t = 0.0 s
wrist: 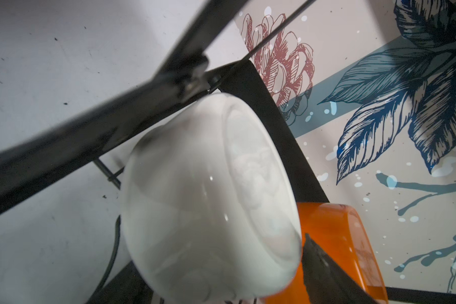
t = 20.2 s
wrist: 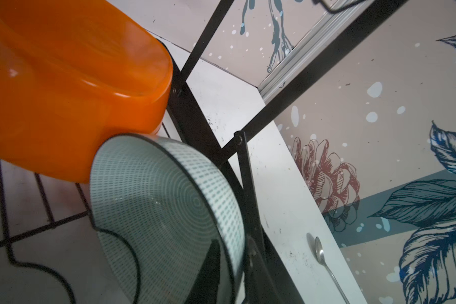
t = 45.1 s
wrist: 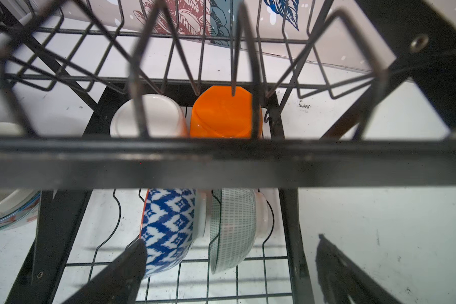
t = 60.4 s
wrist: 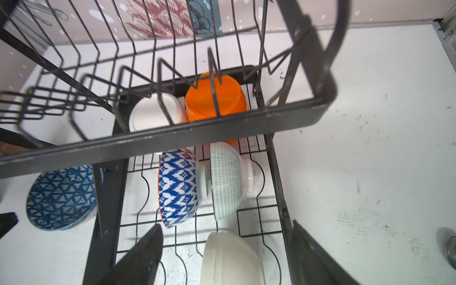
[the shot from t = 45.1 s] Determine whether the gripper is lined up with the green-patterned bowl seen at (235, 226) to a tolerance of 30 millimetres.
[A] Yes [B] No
[B]
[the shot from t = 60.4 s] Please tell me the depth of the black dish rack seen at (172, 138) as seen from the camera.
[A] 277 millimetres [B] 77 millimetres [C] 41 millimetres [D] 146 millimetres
[B]
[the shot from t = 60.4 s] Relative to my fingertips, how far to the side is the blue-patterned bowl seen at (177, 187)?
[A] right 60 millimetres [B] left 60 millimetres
[B]
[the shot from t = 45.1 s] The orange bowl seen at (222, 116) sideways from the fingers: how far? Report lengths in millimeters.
Left 11 millimetres.
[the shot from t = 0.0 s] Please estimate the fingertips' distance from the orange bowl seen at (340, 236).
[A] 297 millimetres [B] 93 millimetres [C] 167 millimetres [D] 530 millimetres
[B]
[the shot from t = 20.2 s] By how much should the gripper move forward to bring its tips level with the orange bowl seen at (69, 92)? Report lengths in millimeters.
23 millimetres.
